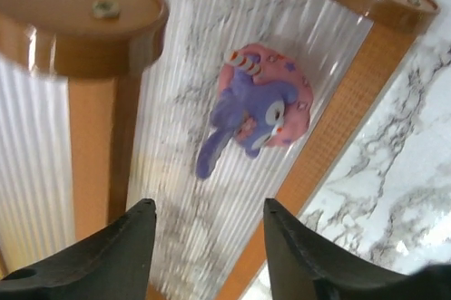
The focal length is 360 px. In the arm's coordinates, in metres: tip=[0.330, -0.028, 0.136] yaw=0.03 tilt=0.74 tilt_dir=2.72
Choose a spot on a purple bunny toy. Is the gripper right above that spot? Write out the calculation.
Purple bunny toy: at (248, 114)
Spot straight below the gripper: (300, 134)
Gap right in the image ≈ -0.012 m
Gap up in the image ≈ 0.021 m
Image right, in the arm's axes = (cos(yaw), sin(yaw)) = (cos(0.03), sin(0.03)) = (1.000, 0.030)
Image up, in the arm's axes = (-sin(yaw), cos(yaw)) = (-0.030, 1.000)
Move = gap right × image right + gap up × image up = -0.012 × (1.000, 0.030) + 0.021 × (-0.030, 1.000) = (-0.013, 0.021) m
Target = tip + move = (0.330, -0.028) + (-0.013, 0.021) = (0.317, -0.007) m
Length of the move = √((-0.013)² + 0.021²) = 0.025 m
Lined up (within 0.02 m)? 0.025 ≥ 0.02, so no
